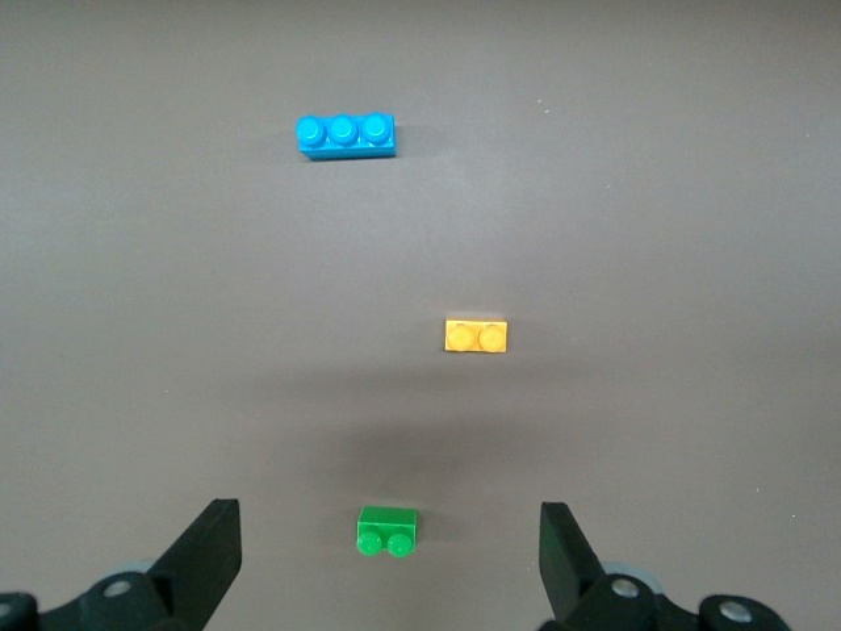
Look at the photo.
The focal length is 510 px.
If the photo were flipped upside down, which of the green two-stud brick at (384,529) or the yellow block at (465,335) would end up nearer the top edge? The green two-stud brick
Which of the yellow block at (465,335) or the blue three-stud brick at (343,137) has the larger y coordinate if y increases upward in the image? The blue three-stud brick
